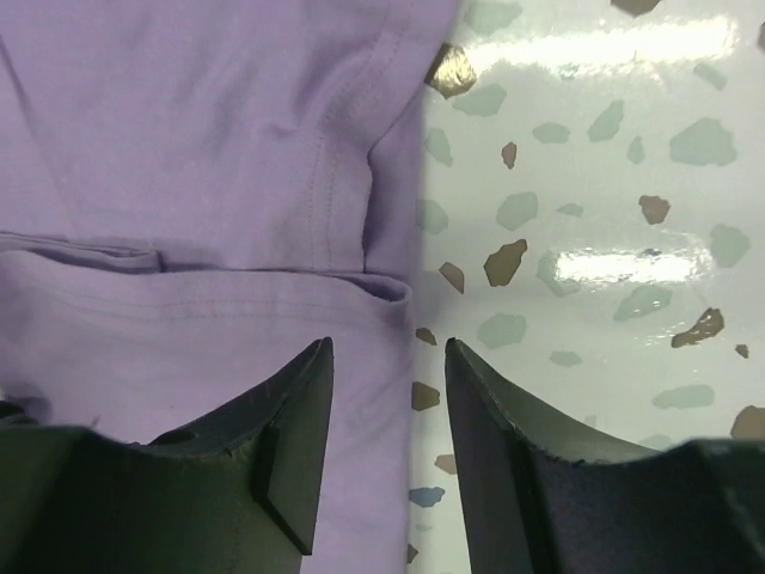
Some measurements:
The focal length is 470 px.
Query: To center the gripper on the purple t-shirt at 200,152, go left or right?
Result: Left
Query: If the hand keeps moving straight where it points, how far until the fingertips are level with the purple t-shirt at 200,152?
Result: Around 70 mm
